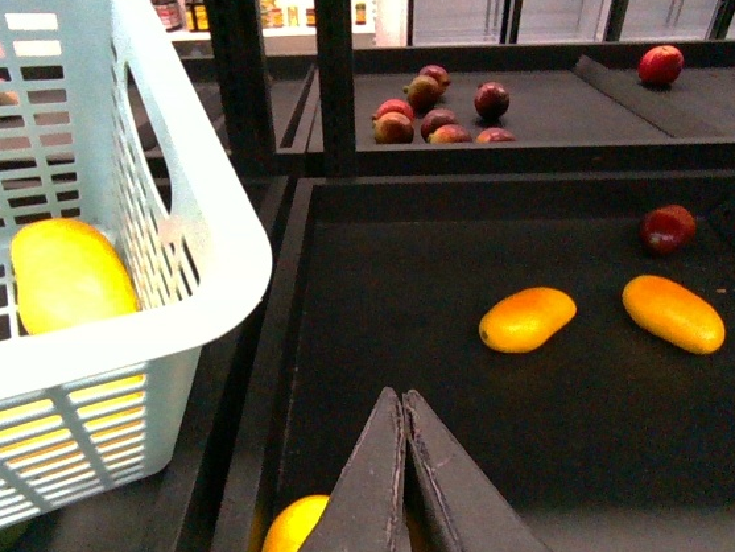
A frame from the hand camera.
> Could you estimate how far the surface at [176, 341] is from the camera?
143 millimetres
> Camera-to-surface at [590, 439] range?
504 millimetres
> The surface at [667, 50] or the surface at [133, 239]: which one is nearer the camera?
The surface at [133, 239]
